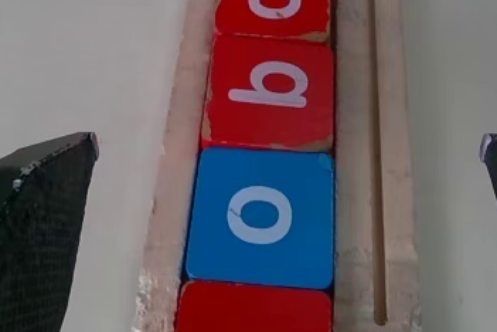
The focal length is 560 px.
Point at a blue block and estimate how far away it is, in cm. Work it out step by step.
Location: (264, 205)
Opposite edges: (192, 212), (334, 222)
Apparent span = √((334 − 192)² + (222 − 212)²) = 142 px
True span ≈ 3.0 cm
Distance from the camera = focal length × true span ÷ apparent span = 560 × 3.0 ÷ 142 = 11.8 cm
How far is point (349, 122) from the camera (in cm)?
13.7
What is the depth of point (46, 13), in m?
0.164
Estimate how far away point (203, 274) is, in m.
0.113
